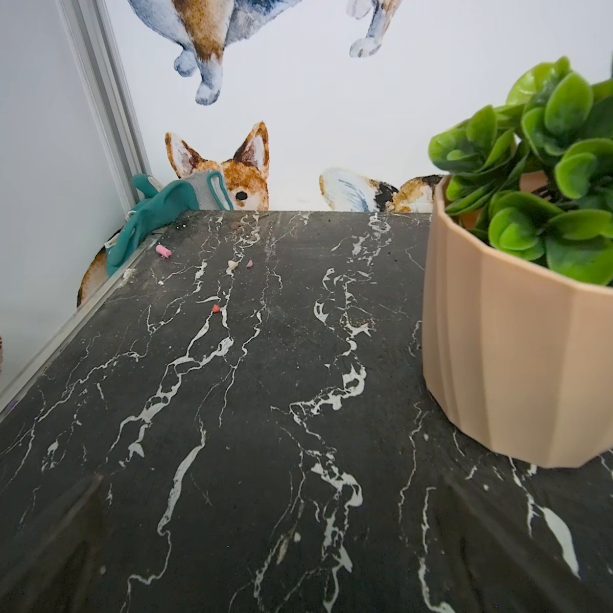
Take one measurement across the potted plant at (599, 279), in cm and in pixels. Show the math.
True size ≈ 15.7 cm
Edges: (599, 83), (599, 453)
Apparent size = 453 - 83 = 370 px
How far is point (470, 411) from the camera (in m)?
0.187
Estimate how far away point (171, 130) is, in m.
0.458
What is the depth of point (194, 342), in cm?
29.0
